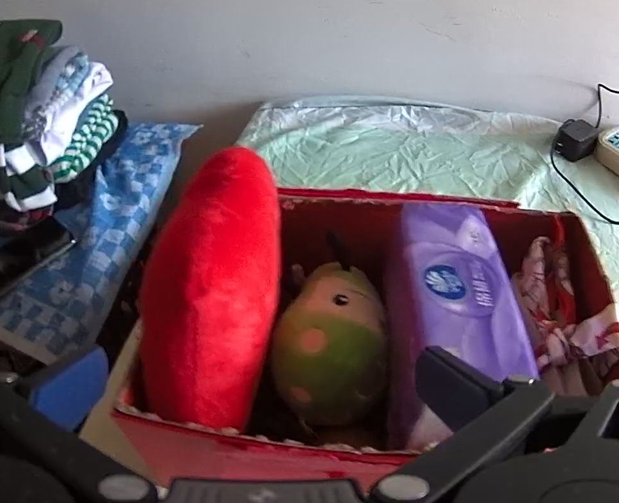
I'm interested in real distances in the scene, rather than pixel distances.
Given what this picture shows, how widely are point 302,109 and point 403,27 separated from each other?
0.184m

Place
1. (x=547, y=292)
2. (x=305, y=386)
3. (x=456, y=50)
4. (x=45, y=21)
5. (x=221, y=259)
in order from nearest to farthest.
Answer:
(x=221, y=259), (x=305, y=386), (x=547, y=292), (x=45, y=21), (x=456, y=50)

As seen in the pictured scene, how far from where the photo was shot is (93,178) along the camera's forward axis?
1.841ft

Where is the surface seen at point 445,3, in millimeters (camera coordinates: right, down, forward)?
(185, -320, 547)

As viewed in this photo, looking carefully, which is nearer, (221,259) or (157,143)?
(221,259)

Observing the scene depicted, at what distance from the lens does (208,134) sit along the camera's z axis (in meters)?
0.746

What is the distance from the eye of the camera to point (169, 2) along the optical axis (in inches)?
23.51

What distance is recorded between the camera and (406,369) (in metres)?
0.222

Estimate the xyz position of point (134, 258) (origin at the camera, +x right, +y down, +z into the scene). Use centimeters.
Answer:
(-19.7, 0.8, 51.6)

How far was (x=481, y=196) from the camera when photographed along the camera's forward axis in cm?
51.9

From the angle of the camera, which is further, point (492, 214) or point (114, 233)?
point (114, 233)

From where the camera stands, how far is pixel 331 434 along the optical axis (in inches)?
10.26

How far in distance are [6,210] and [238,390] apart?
452 mm

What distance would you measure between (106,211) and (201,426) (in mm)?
387

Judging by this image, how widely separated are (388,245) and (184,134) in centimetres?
43.5

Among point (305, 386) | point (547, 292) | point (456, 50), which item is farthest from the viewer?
point (456, 50)

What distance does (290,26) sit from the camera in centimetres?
60.5

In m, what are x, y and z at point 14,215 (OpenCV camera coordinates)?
(-0.358, -0.041, 0.502)

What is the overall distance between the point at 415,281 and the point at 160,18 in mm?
583

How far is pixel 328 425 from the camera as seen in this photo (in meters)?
0.261

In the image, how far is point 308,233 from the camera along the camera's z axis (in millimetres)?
333

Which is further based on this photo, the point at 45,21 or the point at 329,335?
the point at 45,21

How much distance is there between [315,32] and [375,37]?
83 mm
